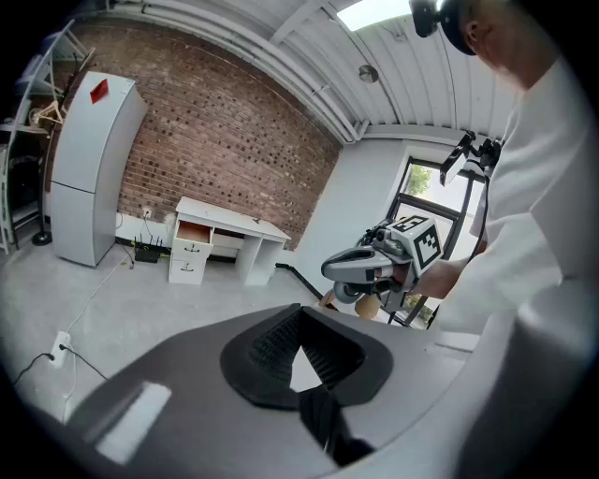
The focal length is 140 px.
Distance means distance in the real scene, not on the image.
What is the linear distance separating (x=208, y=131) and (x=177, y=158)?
461mm

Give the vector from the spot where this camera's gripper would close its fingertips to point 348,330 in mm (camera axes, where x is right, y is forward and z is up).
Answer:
(19, -42, 2)

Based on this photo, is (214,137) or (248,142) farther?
(248,142)

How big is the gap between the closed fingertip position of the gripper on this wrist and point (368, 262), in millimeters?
122

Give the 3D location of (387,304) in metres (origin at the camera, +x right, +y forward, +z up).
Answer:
(0.149, 0.206, -0.115)

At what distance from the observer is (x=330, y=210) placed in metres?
2.453

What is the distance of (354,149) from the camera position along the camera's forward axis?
234.1 cm

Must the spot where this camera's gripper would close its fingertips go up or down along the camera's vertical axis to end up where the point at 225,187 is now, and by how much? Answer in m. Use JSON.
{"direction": "up", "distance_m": 0.679}

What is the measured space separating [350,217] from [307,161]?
45.91 inches

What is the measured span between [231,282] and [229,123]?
6.334ft

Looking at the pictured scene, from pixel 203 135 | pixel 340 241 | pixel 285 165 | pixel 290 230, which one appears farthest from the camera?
pixel 290 230

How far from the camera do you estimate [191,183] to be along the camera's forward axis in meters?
1.332

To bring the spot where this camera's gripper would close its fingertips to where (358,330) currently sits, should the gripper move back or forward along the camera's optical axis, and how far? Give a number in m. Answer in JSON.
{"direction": "back", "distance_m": 0.042}

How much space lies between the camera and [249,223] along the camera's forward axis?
5.165 feet

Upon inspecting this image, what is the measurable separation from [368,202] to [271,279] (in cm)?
189.5

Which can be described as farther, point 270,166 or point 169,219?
point 270,166

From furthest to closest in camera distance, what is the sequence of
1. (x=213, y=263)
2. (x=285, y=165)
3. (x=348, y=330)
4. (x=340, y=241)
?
1. (x=340, y=241)
2. (x=285, y=165)
3. (x=213, y=263)
4. (x=348, y=330)

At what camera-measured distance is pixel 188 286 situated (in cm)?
115.6

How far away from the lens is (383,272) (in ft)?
0.606

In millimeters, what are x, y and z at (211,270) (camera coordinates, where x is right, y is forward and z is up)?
(-1108, 1570, -418)

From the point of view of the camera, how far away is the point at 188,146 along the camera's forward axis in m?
1.153

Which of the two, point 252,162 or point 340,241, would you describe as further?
point 340,241

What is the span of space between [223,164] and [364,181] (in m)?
2.075

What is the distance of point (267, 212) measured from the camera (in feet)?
6.891

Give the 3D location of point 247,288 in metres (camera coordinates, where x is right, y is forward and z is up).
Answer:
(-0.643, 1.623, -0.632)

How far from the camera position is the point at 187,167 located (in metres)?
1.242

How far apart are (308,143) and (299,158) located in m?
0.306
